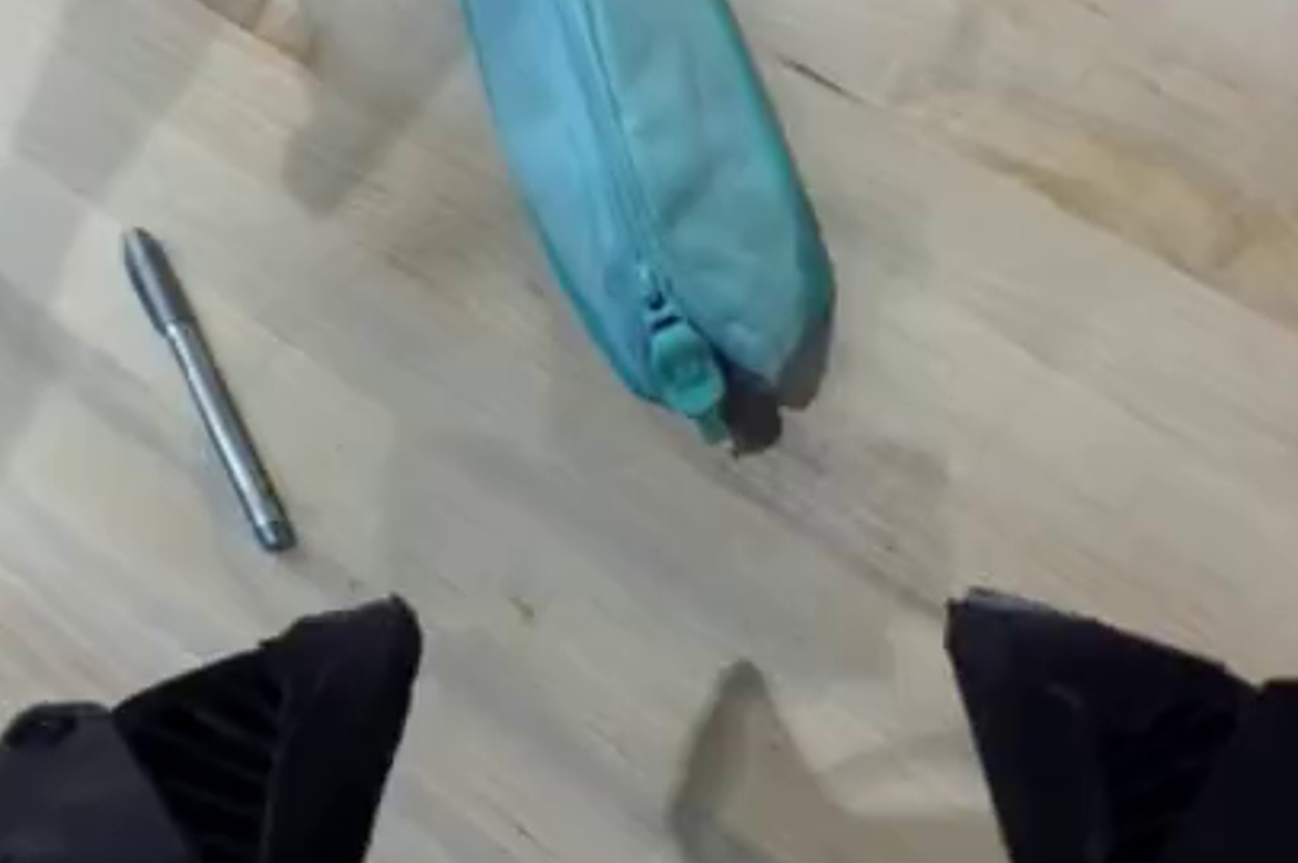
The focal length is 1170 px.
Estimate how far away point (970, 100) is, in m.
0.39
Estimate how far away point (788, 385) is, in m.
0.40
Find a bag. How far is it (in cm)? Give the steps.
Position in the image: (621, 84)
Opposite edges: (541, 232), (777, 133)
Apparent size = √((777 − 541)² + (232 − 133)²) = 256 px
Actual size ≈ 7.4 cm
Depth = focal length × actual size ÷ apparent size = 1170 × 7.4 ÷ 256 = 33.8 cm
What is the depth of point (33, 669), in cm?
45.6
